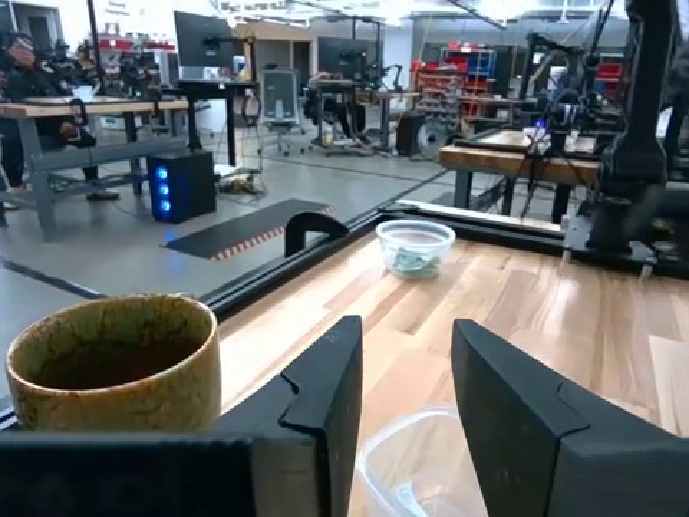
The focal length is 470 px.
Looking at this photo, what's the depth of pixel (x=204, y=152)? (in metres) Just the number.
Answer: 3.66
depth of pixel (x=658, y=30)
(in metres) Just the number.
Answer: 0.56
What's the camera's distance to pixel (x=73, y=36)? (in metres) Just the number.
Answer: 3.71
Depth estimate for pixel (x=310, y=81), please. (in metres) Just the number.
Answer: 5.34
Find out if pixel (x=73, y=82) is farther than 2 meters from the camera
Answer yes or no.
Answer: yes
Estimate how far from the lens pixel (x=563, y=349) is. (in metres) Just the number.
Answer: 0.44
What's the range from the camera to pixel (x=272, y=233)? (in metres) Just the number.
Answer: 3.37
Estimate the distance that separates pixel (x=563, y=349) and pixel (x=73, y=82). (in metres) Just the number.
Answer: 3.57
